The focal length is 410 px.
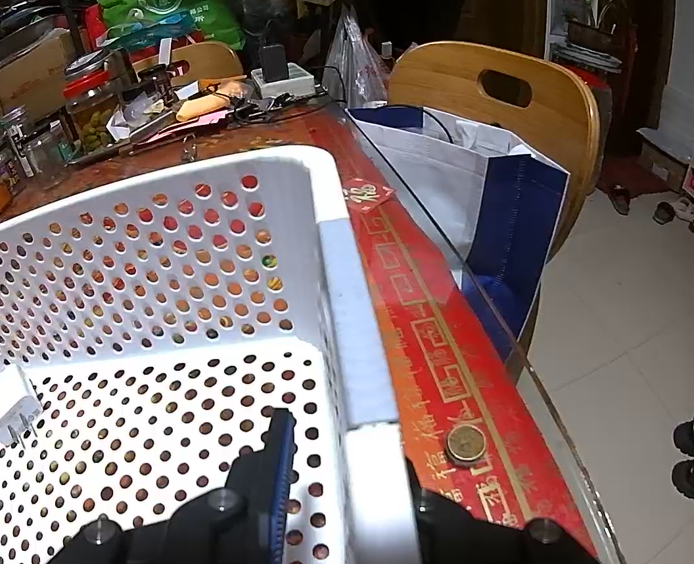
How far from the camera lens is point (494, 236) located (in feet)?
1.725

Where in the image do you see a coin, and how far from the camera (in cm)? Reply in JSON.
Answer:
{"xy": [466, 446], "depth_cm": 19.1}

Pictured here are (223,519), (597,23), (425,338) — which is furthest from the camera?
(597,23)

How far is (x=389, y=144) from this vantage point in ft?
1.723

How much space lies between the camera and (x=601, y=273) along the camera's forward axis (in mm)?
1385

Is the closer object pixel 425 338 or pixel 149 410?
pixel 149 410

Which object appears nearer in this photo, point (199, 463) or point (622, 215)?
point (199, 463)

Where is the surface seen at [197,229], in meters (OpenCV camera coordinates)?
(-0.077, -0.028, 0.199)

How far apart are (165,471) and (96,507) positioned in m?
0.048

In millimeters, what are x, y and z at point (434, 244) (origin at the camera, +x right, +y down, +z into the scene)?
(71, -31, 325)

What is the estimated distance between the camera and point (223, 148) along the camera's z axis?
1.715 ft

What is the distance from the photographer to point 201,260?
0.687ft

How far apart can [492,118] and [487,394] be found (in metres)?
0.479

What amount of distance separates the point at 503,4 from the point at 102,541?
2542 mm

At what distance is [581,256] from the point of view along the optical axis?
144.9 cm

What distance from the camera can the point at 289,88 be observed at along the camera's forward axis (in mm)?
630

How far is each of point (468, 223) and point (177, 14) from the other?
0.964 meters

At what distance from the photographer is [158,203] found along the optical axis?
18.7 centimetres
